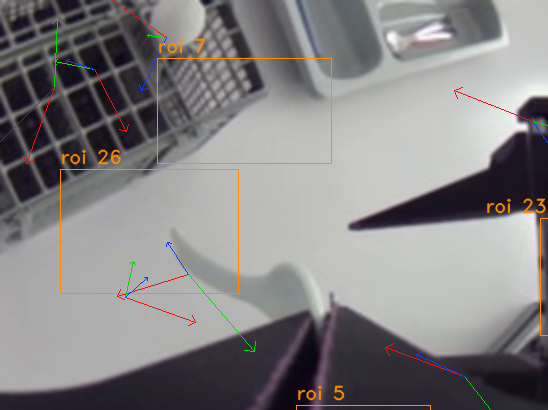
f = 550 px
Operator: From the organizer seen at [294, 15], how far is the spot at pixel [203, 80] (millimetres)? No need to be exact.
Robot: About 158 mm
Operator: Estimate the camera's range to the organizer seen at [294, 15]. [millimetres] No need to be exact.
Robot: About 416 mm
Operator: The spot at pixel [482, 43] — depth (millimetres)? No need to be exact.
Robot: About 527 mm
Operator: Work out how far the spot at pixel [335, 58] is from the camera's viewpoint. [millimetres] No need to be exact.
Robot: About 476 mm
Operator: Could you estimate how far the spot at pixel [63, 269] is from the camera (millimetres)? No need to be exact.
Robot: About 346 mm
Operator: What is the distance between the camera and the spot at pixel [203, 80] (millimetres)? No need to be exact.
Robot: About 293 mm
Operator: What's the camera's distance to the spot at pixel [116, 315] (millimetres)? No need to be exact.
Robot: About 355 mm
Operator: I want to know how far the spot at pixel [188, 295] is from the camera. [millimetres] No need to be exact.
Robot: About 380 mm
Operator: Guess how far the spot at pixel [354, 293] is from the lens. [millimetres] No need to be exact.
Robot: About 440 mm
